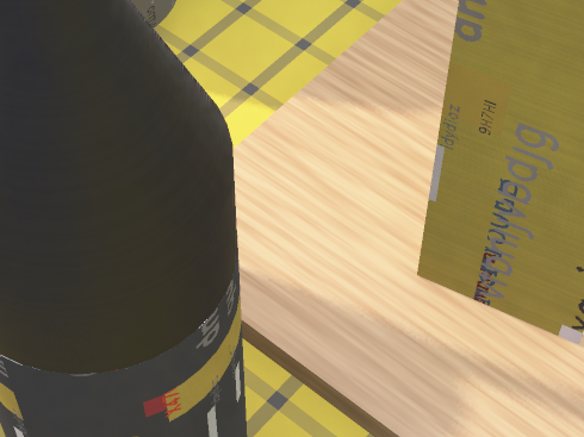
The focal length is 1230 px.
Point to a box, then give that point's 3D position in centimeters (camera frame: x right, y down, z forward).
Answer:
[561,83], at (8.1, -4.1, 37.1)

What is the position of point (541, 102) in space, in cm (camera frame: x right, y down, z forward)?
(7.7, -3.6, 38.1)

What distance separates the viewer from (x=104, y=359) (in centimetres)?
29.8

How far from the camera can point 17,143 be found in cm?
25.5

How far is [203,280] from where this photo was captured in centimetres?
29.8

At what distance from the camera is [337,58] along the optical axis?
0.555 metres

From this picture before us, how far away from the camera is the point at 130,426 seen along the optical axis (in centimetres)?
32.7

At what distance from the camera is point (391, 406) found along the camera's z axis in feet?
1.478

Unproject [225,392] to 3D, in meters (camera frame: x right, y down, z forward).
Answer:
(-0.019, 0.049, 0.352)

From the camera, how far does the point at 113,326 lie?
11.32 inches

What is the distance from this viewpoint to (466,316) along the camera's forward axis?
0.474m
